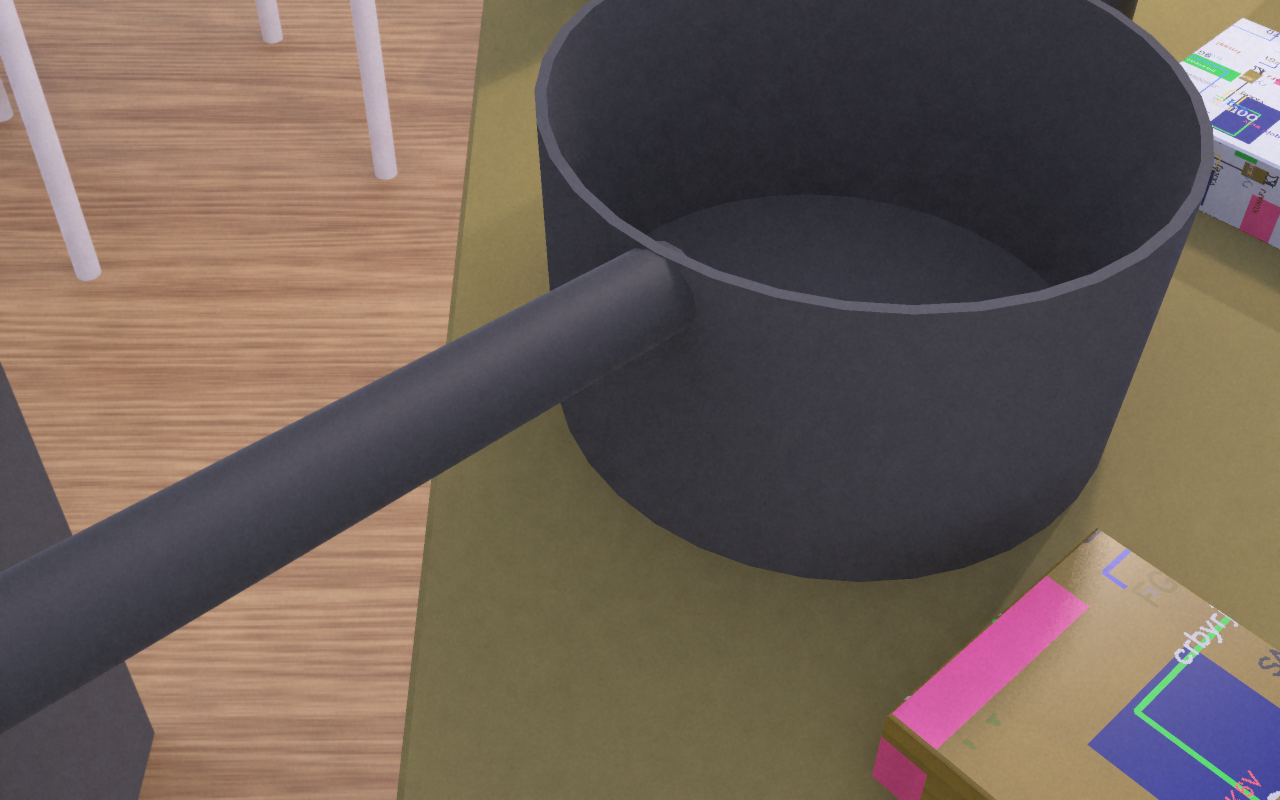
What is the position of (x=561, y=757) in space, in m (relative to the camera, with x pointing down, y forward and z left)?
(0.084, 0.337, 0.018)

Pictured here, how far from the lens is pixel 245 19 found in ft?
6.855

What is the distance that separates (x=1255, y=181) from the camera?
18.40 inches

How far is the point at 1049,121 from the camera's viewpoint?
0.429 metres

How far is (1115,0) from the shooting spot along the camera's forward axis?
20.59 inches

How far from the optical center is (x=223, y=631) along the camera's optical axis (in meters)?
1.322

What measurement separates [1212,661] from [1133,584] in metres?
0.025

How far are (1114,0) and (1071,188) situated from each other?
0.428 ft

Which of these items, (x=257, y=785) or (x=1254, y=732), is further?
(x=257, y=785)

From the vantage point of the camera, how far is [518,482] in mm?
398

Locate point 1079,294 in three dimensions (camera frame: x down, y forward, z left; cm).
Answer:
(-2.3, 31.4, -9.6)

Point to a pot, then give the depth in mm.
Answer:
(744, 371), 329 mm

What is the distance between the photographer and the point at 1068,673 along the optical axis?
323 mm

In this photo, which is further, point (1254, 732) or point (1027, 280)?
point (1027, 280)

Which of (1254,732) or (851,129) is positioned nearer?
(1254,732)

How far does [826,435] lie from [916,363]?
30 millimetres

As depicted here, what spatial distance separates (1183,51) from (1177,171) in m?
0.218

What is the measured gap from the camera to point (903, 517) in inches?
14.02
